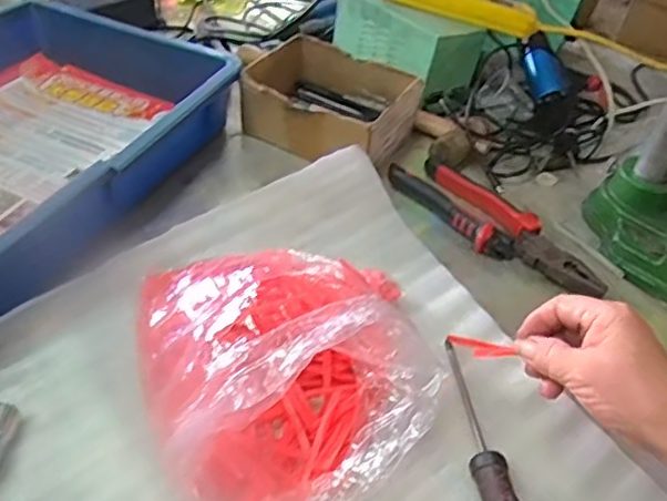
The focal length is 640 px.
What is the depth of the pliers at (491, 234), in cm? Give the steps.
Edge pixels: (388, 168), (606, 290)
Real size parallel to the image plane ≈ 23.2 cm
Apparent size = √((606 − 388)² + (290 − 168)²) = 250 px
Distance from the camera = focal length × real size ÷ apparent size = 640 × 23.2 ÷ 250 = 59.4 cm
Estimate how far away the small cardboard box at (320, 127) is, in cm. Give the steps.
Edge pixels: (241, 72), (407, 137)
Real size parallel to the image plane ≈ 19.2 cm
Apparent size = √((407 − 241)² + (137 − 72)²) = 178 px
Distance from the camera = focal length × real size ÷ apparent size = 640 × 19.2 ÷ 178 = 69.0 cm
